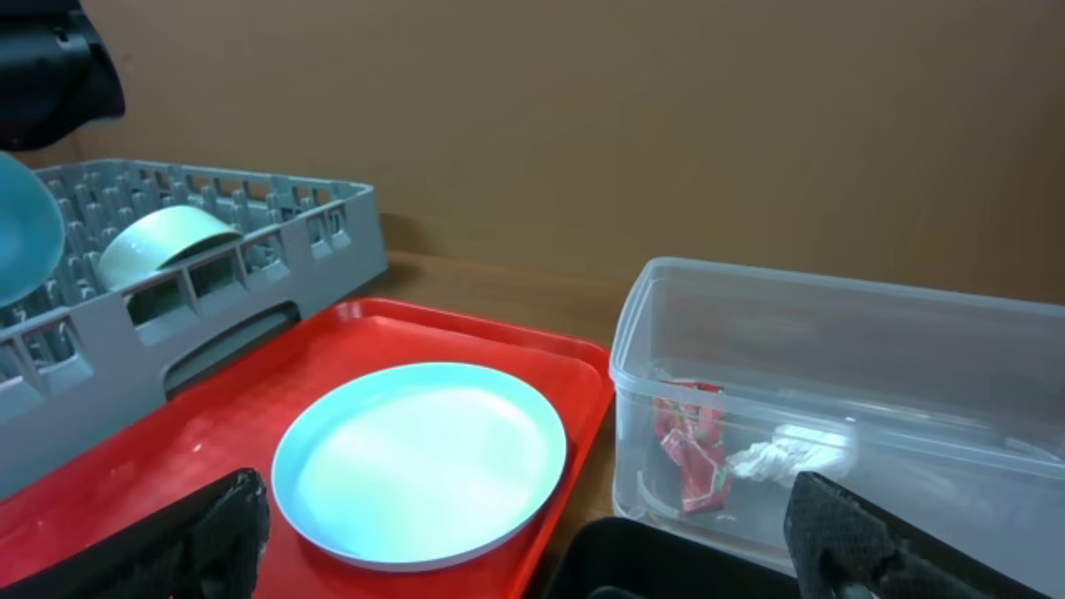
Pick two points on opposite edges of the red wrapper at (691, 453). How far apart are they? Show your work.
Actual span ≈ 2.8 cm
Edge pixels: (670, 456), (723, 450)
Span in pixels = √((723 - 670)² + (456 - 450)²) = 53 px
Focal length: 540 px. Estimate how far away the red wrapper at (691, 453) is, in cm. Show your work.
Distance = focal length · actual span / span in pixels = 540 · 2.8 / 53 = 28.5 cm
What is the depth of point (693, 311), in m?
0.421
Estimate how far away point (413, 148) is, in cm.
65.5
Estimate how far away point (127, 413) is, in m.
0.384
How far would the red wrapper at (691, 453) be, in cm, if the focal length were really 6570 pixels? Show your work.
Distance = focal length · actual span / span in pixels = 6570 · 2.8 / 53 = 347.1 cm
